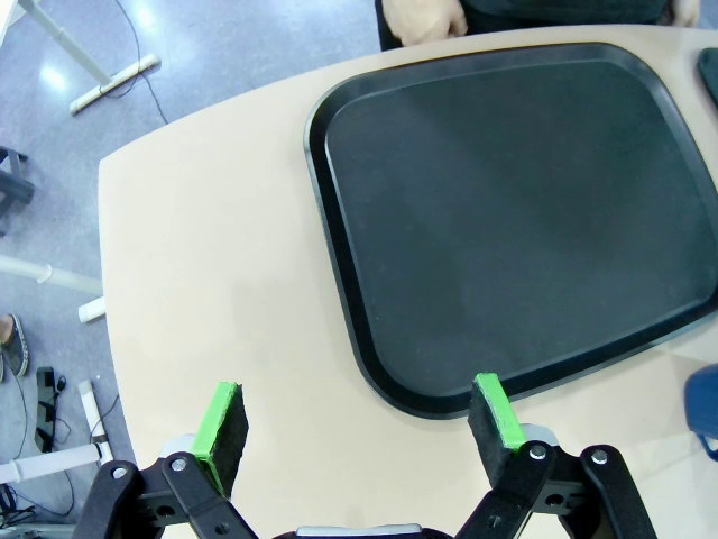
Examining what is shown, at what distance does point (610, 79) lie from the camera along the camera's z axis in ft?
0.96

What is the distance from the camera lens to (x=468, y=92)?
0.30m

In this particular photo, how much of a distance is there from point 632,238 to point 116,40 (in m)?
2.23

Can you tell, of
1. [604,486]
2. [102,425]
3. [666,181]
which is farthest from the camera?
[102,425]

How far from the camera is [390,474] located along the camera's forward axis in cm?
26.0

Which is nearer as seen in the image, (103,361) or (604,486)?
(604,486)

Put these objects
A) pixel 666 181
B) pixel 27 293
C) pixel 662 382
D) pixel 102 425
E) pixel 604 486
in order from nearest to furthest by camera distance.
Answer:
pixel 604 486, pixel 662 382, pixel 666 181, pixel 102 425, pixel 27 293

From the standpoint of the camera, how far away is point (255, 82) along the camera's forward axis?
4.445ft

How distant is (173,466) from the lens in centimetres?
9.9

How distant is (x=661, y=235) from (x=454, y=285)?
0.608 feet

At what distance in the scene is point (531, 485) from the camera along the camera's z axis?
0.08 m

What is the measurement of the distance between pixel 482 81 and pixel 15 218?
2.12m

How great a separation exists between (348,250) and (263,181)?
0.300 ft

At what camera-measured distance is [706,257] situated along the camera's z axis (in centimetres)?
25.7

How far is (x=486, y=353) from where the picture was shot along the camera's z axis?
0.871 feet

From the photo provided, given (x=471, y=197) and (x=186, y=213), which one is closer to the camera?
(x=471, y=197)

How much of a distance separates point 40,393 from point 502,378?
1653 mm

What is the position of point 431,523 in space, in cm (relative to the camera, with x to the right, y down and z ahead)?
(5.2, 17.6, 25.0)

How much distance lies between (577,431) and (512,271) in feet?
0.42

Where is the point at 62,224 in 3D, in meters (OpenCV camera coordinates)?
(-1.251, -0.222, 1.388)

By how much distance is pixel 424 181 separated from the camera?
0.957 feet

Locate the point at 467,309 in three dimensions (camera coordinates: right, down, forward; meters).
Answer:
(0.075, 0.023, 0.272)
